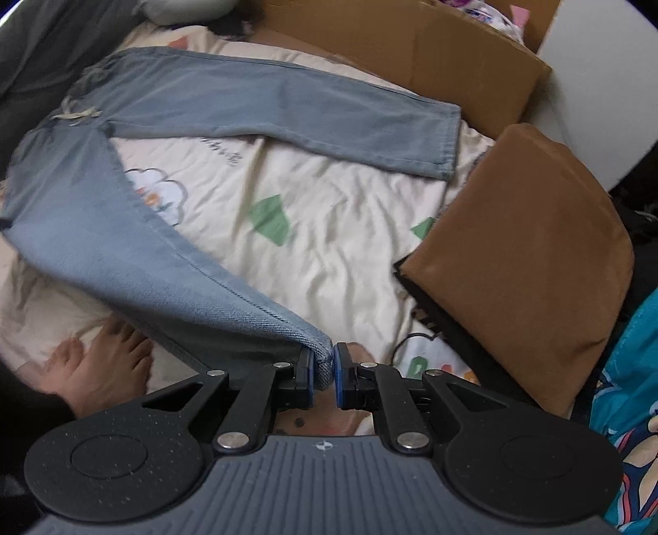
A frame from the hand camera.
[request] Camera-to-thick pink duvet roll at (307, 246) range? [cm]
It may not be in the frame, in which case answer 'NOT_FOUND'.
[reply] NOT_FOUND
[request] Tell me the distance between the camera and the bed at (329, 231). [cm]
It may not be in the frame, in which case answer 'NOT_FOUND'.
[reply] It's 38.7 cm away.
